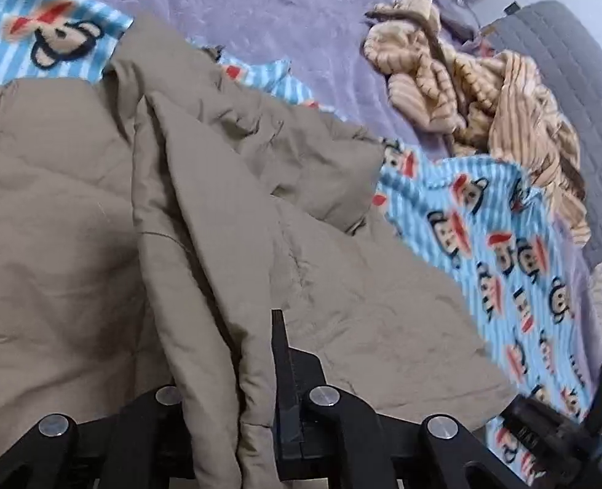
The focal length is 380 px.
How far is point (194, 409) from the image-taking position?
71 mm

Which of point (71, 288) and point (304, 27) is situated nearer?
point (71, 288)

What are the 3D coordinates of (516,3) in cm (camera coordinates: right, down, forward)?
(127.3, -129.5, 155.5)

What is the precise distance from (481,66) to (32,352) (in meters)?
0.85

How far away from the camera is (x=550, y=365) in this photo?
0.58 m

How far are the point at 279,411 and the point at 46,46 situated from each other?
28.9cm

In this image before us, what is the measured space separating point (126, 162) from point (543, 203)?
0.68 meters

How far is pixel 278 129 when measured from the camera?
0.27 metres

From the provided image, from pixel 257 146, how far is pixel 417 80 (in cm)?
43.5

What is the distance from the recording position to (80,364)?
14.6 centimetres

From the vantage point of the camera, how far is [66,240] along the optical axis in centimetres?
15.6

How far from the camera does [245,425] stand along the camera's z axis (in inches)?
3.01

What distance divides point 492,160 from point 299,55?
34.5 centimetres

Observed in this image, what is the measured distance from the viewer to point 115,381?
154 millimetres

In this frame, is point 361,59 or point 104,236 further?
point 361,59

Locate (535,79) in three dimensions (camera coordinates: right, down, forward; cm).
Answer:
(47.8, -31.0, 59.5)

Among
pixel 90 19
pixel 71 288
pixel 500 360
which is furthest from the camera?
pixel 500 360

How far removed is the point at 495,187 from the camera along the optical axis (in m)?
0.55

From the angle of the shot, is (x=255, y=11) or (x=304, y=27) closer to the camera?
(x=255, y=11)

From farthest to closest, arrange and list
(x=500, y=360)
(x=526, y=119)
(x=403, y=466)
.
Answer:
(x=526, y=119) → (x=500, y=360) → (x=403, y=466)

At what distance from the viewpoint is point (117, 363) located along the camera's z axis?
158 millimetres

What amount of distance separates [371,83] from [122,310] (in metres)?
0.52

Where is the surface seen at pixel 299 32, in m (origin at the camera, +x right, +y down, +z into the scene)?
(0.005, -0.308, 0.495)
